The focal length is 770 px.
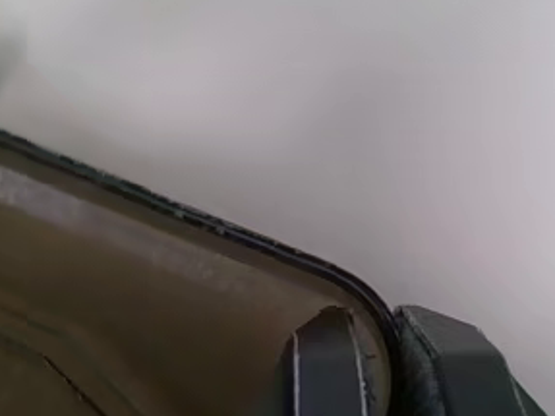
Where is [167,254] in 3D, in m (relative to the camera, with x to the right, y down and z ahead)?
(-0.015, 0.007, 0.107)

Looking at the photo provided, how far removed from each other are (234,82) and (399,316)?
0.162 feet

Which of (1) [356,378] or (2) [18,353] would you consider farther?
(2) [18,353]

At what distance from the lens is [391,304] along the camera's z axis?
107mm

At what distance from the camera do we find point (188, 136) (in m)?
0.12

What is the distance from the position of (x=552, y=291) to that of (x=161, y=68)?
0.224ft

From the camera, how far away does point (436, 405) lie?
7.0cm

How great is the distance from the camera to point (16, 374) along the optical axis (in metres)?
0.11

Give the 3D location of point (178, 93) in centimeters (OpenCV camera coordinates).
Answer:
(-1.5, -1.7, 11.9)

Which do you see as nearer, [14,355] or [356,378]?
[356,378]

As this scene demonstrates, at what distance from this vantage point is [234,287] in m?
0.10

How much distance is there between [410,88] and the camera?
124 millimetres

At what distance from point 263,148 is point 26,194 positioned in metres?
0.04

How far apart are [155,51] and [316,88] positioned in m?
0.03

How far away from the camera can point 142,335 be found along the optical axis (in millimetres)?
105

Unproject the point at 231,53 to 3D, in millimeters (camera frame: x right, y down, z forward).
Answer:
(-7, -24, 123)

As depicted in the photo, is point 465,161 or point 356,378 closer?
point 356,378

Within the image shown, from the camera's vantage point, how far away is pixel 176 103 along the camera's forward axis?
11.8 cm

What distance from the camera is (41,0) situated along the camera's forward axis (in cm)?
12.5
